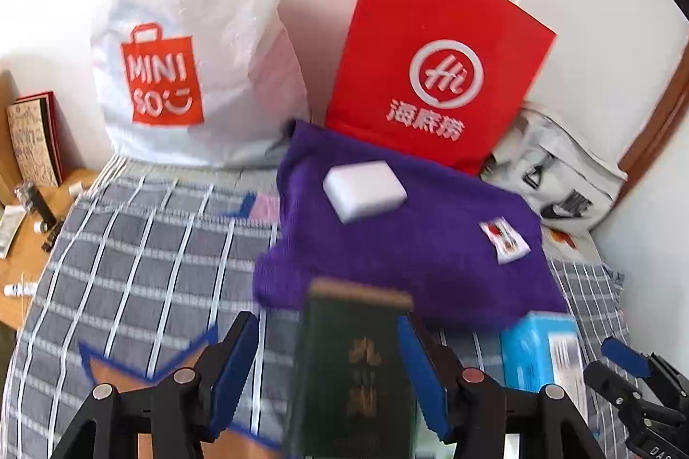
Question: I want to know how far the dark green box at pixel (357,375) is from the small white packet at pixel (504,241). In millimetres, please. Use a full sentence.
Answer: The small white packet at pixel (504,241) lies at a distance from the dark green box at pixel (357,375) of about 297 mm.

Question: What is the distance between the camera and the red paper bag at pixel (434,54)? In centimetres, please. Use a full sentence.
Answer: From the lens, the red paper bag at pixel (434,54) is about 25 cm away.

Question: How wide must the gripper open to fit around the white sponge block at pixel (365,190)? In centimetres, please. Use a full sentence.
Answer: The physical width of the white sponge block at pixel (365,190) comes out to 6 cm.

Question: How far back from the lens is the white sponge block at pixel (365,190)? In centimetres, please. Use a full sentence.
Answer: The white sponge block at pixel (365,190) appears at a camera distance of 30 cm.

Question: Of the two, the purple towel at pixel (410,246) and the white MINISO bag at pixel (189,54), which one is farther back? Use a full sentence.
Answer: Between the purple towel at pixel (410,246) and the white MINISO bag at pixel (189,54), the object deeper in the scene is the purple towel.

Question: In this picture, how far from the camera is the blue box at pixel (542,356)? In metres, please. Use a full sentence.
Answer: From the viewpoint of this photo, the blue box at pixel (542,356) is 0.21 m away.

